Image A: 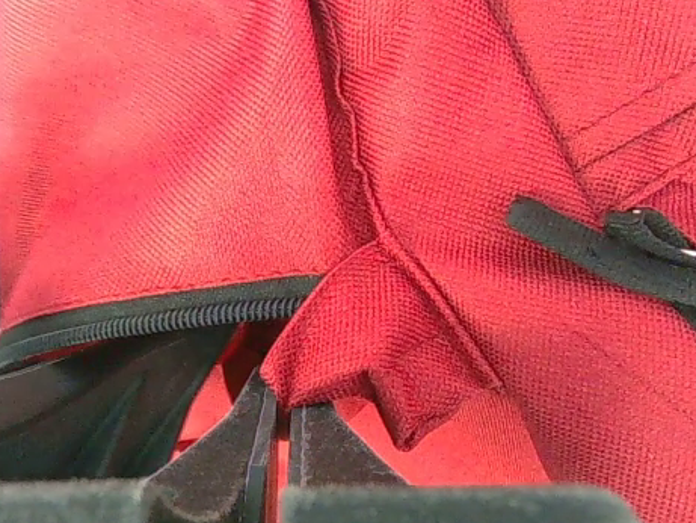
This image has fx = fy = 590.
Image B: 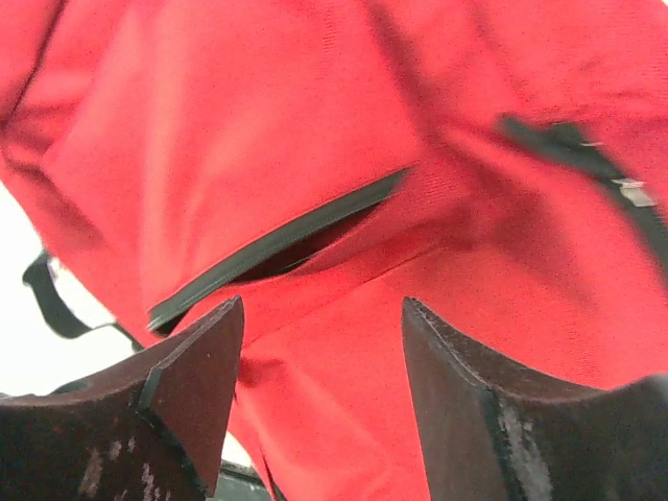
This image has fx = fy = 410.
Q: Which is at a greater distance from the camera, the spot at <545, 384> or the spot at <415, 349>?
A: Of the spot at <545, 384> and the spot at <415, 349>, the one with the larger depth is the spot at <415, 349>.
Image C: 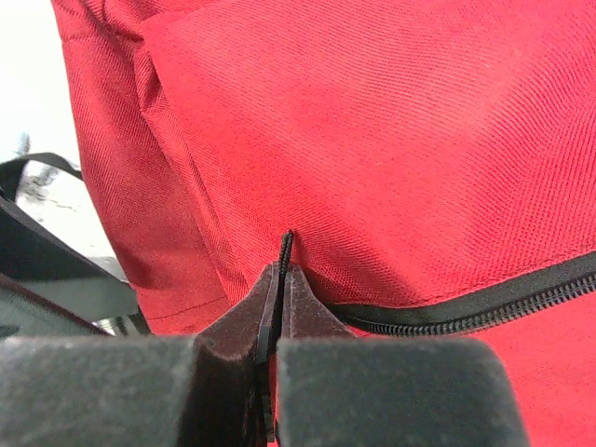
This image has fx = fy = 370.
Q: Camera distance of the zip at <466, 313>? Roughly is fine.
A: From the viewpoint of this photo, the zip at <466, 313> is 4 inches away.
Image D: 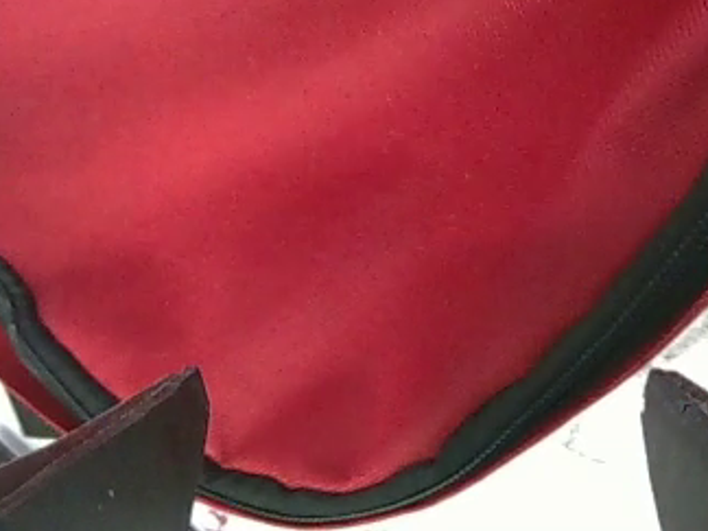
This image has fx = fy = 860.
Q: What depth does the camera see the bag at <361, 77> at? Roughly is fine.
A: The camera's distance to the bag at <361, 77> comes out to 8 inches.
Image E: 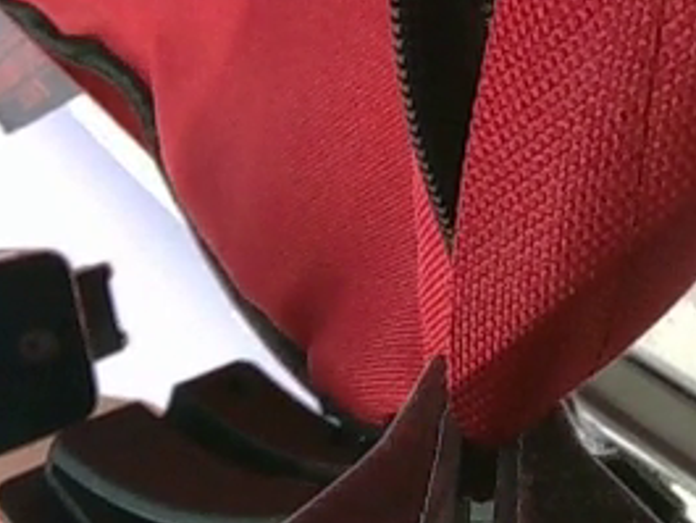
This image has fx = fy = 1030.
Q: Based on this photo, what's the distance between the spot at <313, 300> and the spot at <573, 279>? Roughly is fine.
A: The Euclidean distance from the spot at <313, 300> to the spot at <573, 279> measures 5 inches.
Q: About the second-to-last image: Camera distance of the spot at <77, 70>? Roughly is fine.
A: The spot at <77, 70> sits 9 inches from the camera.
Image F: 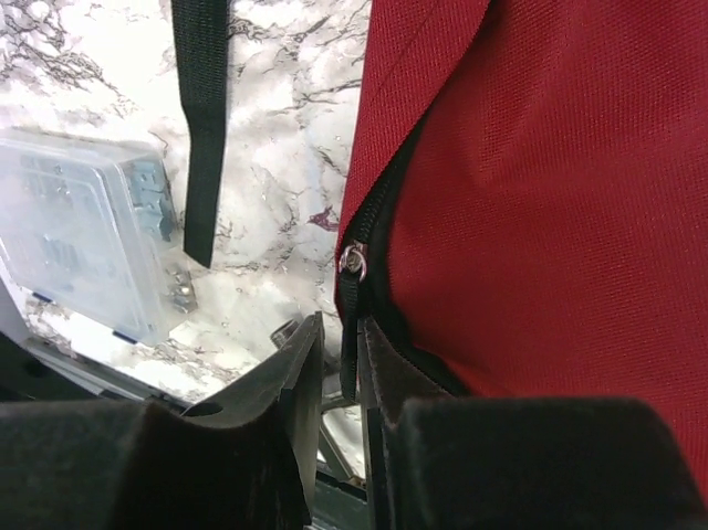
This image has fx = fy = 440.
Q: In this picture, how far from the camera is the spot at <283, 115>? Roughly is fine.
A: The spot at <283, 115> is at a depth of 9 inches.
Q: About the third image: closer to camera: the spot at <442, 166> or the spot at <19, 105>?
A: Of the spot at <442, 166> and the spot at <19, 105>, the lower depth value goes to the spot at <442, 166>.
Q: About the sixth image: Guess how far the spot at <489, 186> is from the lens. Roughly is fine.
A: The spot at <489, 186> appears at a camera distance of 6 inches.
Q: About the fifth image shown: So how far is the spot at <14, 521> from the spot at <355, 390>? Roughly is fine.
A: From the spot at <14, 521> to the spot at <355, 390> it is 3 inches.
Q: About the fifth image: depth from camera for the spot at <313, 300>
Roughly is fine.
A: From where the picture was taken, the spot at <313, 300> is about 9 inches away.
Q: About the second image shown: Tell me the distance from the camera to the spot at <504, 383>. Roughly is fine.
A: The spot at <504, 383> has a depth from the camera of 3 inches.
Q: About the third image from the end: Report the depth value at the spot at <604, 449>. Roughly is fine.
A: The camera is separated from the spot at <604, 449> by 10 inches.
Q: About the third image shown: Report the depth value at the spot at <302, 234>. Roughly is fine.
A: The camera is separated from the spot at <302, 234> by 5 inches.
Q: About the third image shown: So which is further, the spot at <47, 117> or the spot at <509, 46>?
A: From the camera's viewpoint, the farther of the spot at <47, 117> and the spot at <509, 46> is the spot at <47, 117>.
